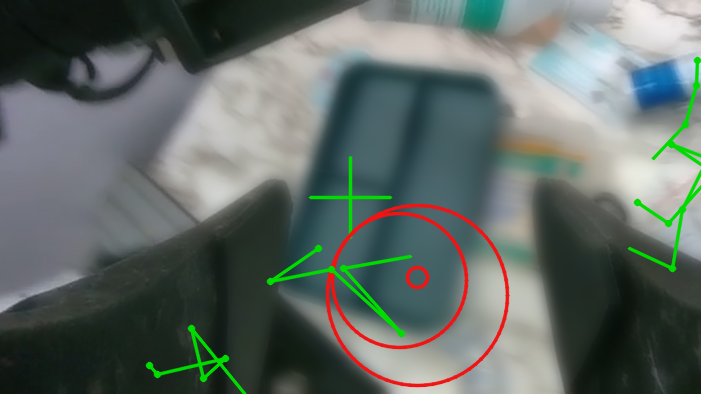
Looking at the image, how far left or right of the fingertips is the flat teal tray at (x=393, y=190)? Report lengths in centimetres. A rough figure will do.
Left 3cm.
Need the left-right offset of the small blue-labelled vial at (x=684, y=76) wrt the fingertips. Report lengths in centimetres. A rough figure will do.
Right 19cm.
